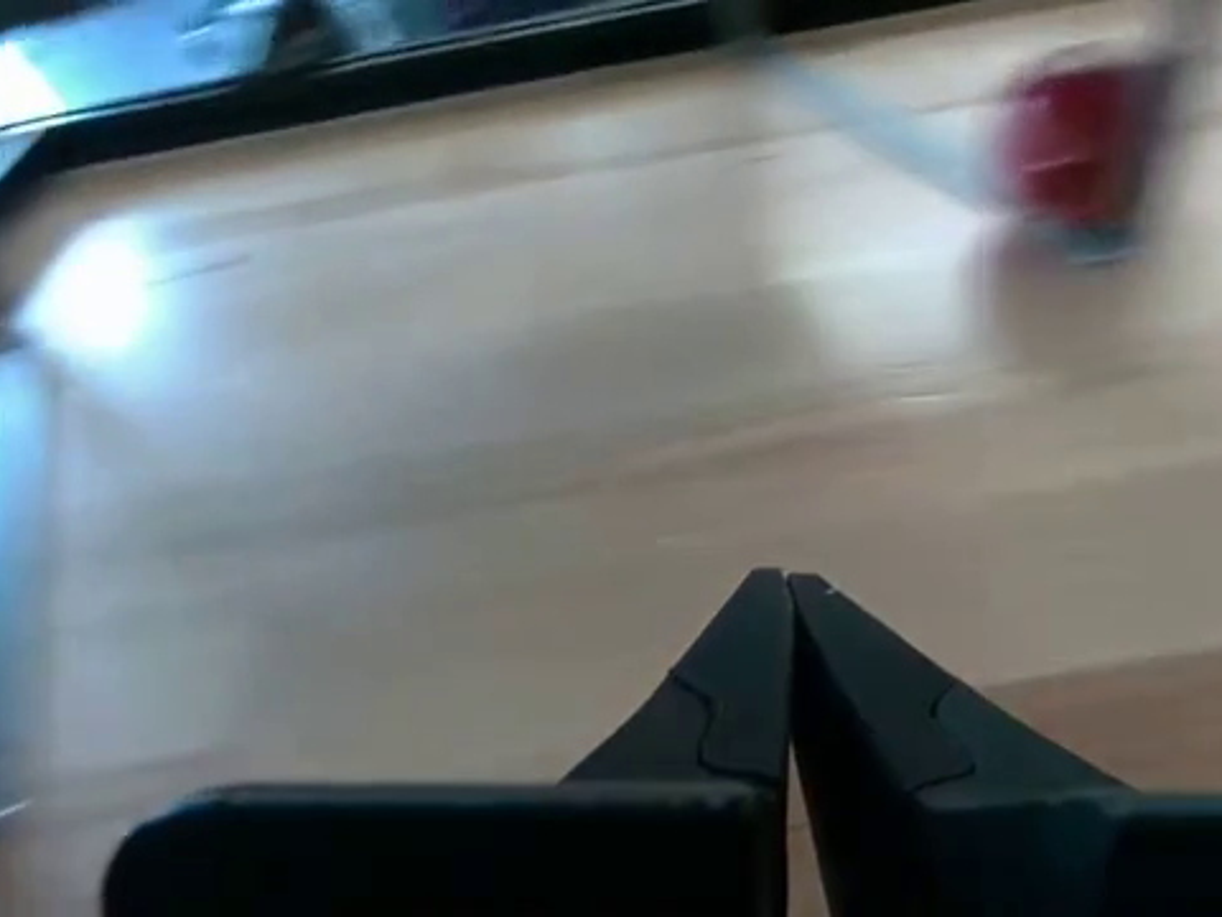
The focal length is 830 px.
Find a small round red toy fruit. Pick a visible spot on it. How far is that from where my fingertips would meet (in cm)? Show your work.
Where the fingertips would meet: at (779, 609), depth ≈ 11.0 cm
Small round red toy fruit: at (1067, 143), depth ≈ 21.3 cm
Ahead = object depth - fingertip depth = 21.3 - 11.0 = 10.3 cm
Right of the fingertips ≈ 8.5 cm
Down from the fingertips ≈ -10.3 cm
Distance = √(ahead² + right² + down²) = √(10.3² + 8.5² + (-10.3)²) = 16.9 cm
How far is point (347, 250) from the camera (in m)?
0.287
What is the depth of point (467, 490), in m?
0.204
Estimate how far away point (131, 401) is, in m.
0.245
